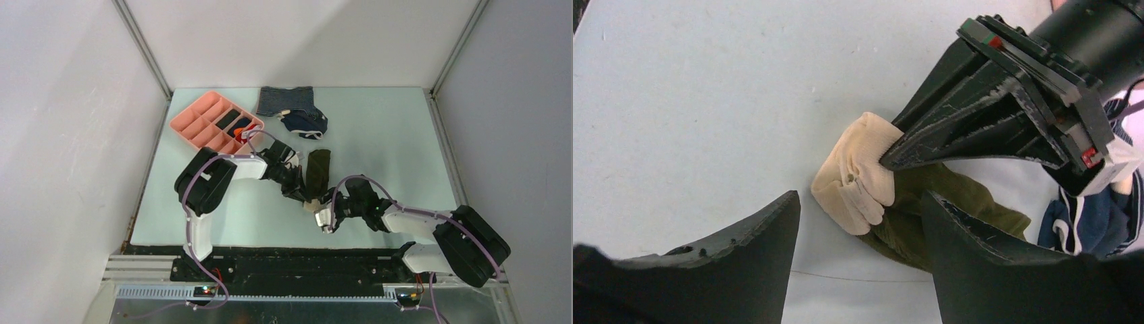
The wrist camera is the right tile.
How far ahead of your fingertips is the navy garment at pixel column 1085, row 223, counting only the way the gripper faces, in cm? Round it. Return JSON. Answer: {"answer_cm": 8}
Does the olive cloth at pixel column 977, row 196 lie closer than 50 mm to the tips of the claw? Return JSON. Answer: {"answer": false}
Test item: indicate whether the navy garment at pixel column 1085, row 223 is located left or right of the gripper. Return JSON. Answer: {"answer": "right"}
